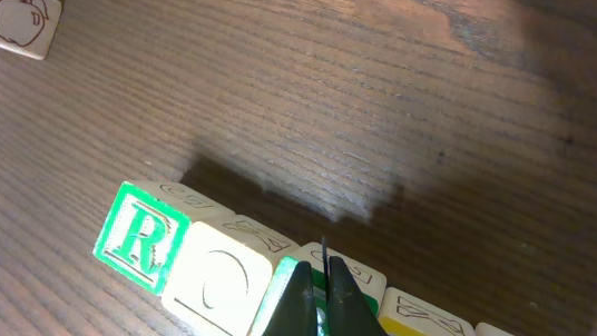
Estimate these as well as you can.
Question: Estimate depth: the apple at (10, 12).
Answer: Roughly 6.2in.

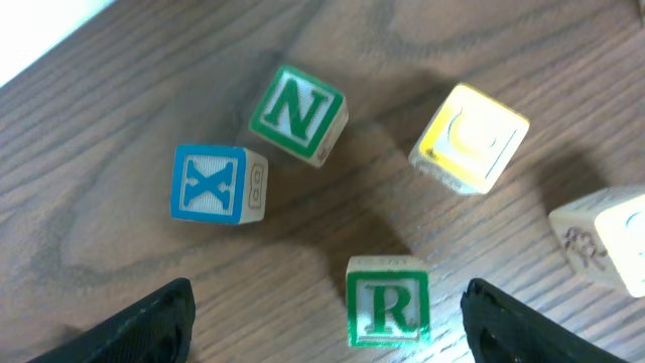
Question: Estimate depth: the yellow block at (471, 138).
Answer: Roughly 4.6in.

